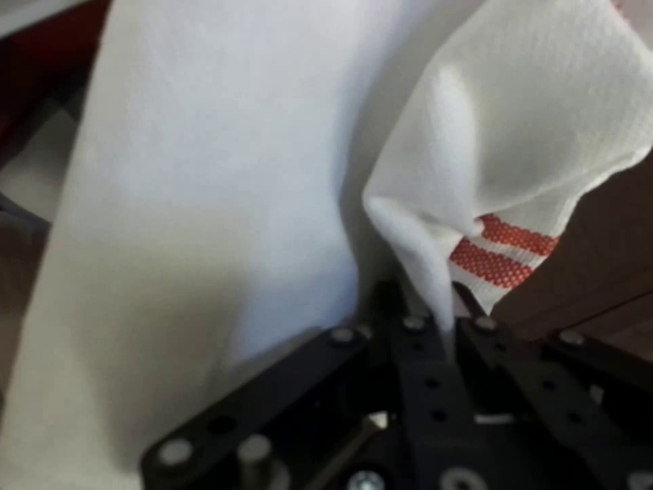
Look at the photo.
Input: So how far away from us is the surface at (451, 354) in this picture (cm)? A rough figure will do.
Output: 13 cm
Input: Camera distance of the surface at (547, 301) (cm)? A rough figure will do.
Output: 41 cm
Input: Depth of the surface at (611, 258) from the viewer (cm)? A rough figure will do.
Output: 41 cm
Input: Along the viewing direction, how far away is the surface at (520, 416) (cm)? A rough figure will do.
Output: 10 cm
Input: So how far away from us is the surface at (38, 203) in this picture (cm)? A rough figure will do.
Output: 20 cm
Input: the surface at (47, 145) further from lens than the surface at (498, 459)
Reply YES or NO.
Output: YES
